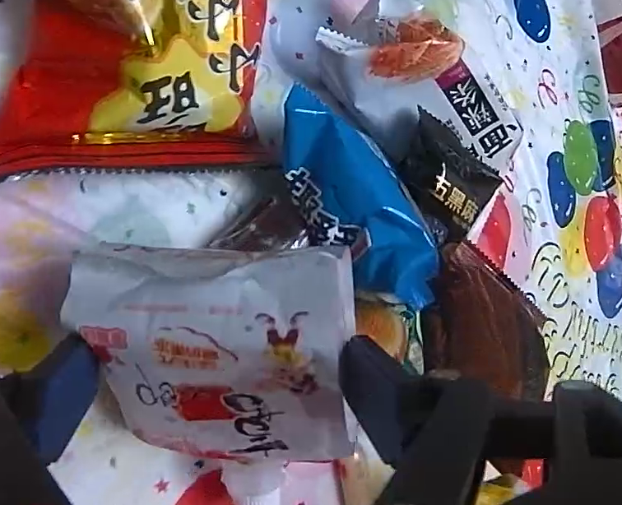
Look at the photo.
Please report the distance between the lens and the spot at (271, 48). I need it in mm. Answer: Roughly 243 millimeters.
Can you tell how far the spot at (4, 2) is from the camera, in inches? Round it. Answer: Roughly 7 inches.
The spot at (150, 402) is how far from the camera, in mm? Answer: Roughly 148 millimeters.
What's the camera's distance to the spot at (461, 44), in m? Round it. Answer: Roughly 0.23 meters.
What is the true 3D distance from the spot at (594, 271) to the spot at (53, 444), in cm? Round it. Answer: Roughly 36 centimeters.
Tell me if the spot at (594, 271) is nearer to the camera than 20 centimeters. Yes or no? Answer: No.
